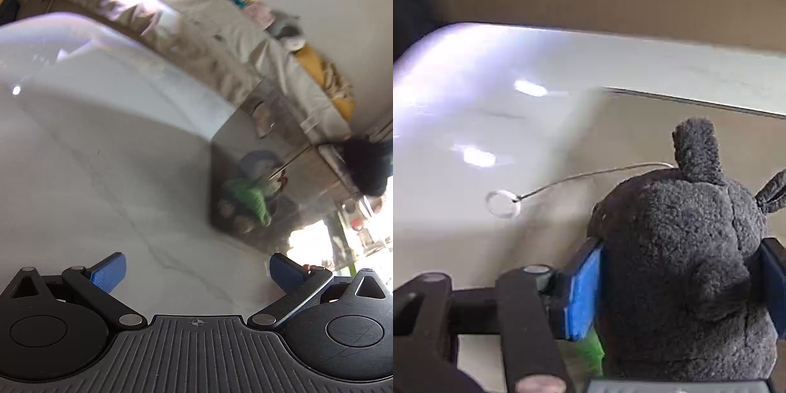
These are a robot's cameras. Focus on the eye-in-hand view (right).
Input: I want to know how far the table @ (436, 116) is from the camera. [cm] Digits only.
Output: 60.6
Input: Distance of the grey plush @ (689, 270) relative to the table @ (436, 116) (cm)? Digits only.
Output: 55.2
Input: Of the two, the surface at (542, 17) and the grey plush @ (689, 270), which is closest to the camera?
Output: grey plush @ (689, 270)
